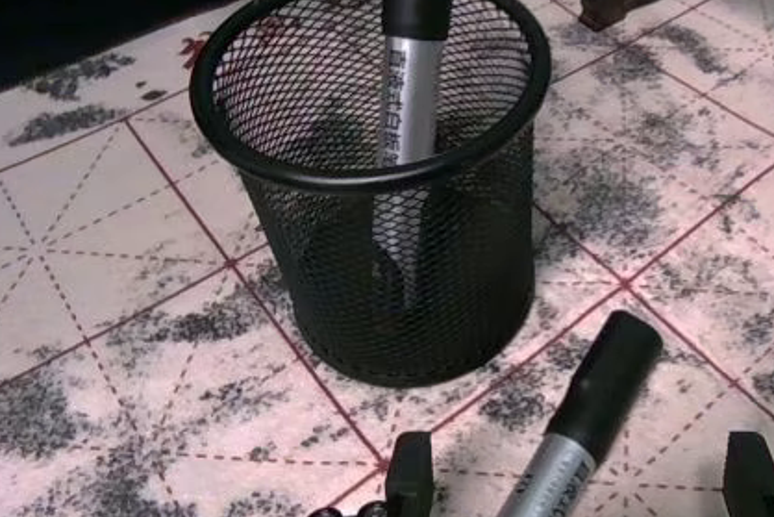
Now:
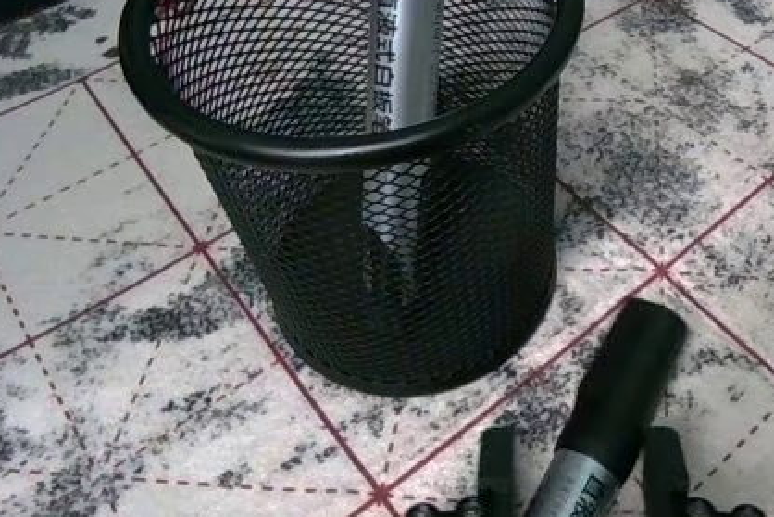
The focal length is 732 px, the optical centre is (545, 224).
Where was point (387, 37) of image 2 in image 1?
[396, 90]
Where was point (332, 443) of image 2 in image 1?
[344, 425]
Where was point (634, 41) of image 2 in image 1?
[606, 88]
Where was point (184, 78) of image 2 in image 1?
[236, 121]
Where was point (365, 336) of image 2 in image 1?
[374, 333]
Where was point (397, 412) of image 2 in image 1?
[399, 400]
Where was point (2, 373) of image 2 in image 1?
[65, 367]
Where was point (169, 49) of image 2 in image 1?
[225, 99]
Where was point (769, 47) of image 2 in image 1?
[723, 93]
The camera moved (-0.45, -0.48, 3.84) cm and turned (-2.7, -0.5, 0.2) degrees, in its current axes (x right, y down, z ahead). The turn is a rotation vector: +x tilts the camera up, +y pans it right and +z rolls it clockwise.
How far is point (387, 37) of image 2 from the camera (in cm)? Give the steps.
Same point in image 1: (396, 90)
Lens distortion: small
Corrected for the turn = (396, 90) rotated by (2.7, 0.5, -0.2) degrees = (401, 55)
Parallax in y = 55 - 37 = 18 px
Pixels from centre = 55 - 224 = -169 px
Depth = (focal length * move down - pixels from centre * move ahead) / parallax = (732 * (-0.48) - (-169) * 3.84) / 18 = (-351.36 - (-648.96)) / 18 = 297.6 / 18 = 16.5 cm
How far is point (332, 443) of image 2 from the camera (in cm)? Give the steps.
Same point in image 1: (344, 425)
Lens distortion: small
Corrected for the turn = (344, 425) rotated by (2.7, 0.5, -0.2) degrees = (354, 389)
Parallax in y = 389 - 443 = -54 px
Pixels from centre = 389 - 224 = 165 px
Depth = (focal length * move down - pixels from centre * move ahead) / parallax = (732 * (-0.48) - 165 * 3.84) / (-54) = (-351.36 - 633.6) / (-54) = -984.96 / (-54) = 18.2 cm
